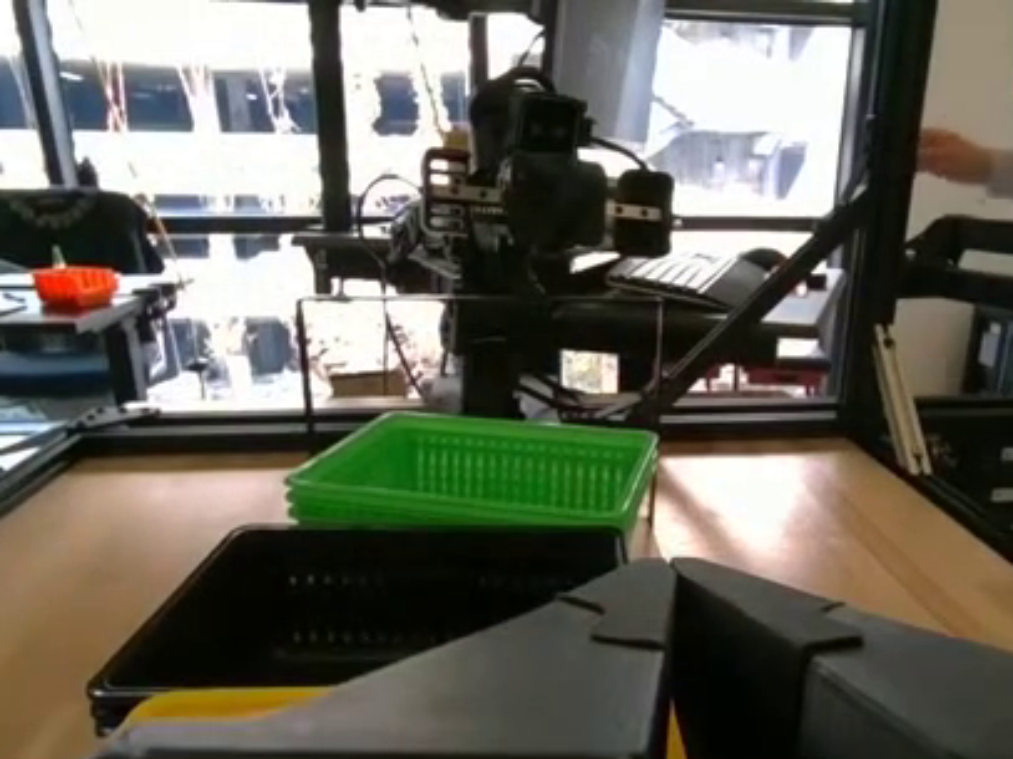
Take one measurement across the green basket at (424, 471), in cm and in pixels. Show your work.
True size ≈ 21.4 cm
Edges: (302, 467), (651, 477)
Size in the image = sqrt((651 - 302)^2 + (477 - 467)^2) = 349 px
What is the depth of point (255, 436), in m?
0.751
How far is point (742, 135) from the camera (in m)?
2.764
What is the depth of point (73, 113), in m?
2.315
